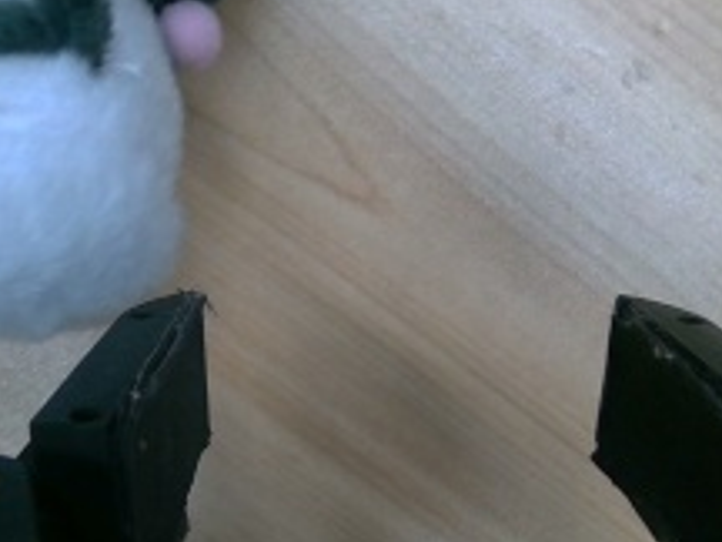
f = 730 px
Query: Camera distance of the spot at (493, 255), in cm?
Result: 13.2 centimeters
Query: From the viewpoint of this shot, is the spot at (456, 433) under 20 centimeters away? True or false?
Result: true
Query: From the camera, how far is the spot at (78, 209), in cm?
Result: 8.1 centimeters
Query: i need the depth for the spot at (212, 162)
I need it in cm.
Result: 12.7 centimeters
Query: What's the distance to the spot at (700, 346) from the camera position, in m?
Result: 0.083 meters
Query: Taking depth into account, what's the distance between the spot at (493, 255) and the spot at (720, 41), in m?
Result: 0.057 meters
